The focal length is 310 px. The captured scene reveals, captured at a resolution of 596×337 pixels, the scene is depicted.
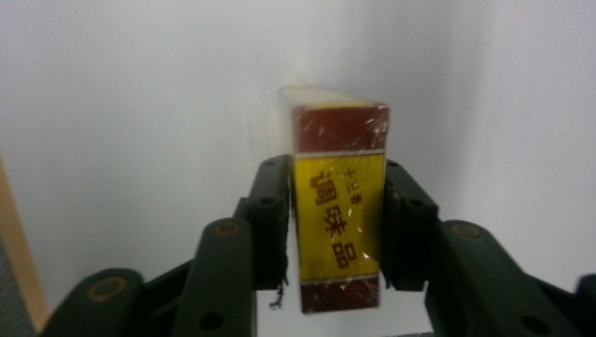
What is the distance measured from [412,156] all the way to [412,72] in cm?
5.6

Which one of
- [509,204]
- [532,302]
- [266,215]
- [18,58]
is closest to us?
[532,302]

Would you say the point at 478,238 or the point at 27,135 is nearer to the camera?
the point at 478,238

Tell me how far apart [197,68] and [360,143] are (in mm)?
136

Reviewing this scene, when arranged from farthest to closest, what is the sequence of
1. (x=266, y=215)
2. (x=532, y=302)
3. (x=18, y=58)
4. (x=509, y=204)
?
(x=509, y=204), (x=18, y=58), (x=266, y=215), (x=532, y=302)

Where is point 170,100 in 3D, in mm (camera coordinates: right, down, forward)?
(-77, -42, 187)

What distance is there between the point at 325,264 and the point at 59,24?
0.195 metres

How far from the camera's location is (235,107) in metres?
0.191

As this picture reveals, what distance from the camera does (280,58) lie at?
0.184m

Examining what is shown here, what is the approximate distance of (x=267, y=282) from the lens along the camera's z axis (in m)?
0.081

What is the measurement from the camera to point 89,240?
21.2cm

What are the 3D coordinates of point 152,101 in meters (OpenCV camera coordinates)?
(-0.088, -0.041, 0.186)

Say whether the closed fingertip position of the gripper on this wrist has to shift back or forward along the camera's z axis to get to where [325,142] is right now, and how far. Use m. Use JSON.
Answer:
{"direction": "back", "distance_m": 0.029}

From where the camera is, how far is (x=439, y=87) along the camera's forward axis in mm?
196

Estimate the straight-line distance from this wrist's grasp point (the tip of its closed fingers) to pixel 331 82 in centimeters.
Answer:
10.1

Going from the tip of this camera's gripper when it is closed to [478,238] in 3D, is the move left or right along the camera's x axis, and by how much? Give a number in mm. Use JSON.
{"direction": "right", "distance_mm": 33}

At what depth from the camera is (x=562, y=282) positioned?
0.841ft

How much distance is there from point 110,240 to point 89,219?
20mm

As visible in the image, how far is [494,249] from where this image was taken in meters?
0.066

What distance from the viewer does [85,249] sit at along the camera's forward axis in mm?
214

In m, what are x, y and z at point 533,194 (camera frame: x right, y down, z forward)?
(0.177, 0.019, 0.227)

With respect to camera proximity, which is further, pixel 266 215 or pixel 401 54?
pixel 401 54

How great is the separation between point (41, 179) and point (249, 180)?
0.134m

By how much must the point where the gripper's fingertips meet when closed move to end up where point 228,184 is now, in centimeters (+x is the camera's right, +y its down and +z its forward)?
(-5.5, 0.2, 9.5)

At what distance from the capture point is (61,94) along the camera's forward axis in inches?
7.12

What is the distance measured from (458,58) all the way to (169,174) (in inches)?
7.92

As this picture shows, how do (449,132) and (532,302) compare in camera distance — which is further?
(449,132)
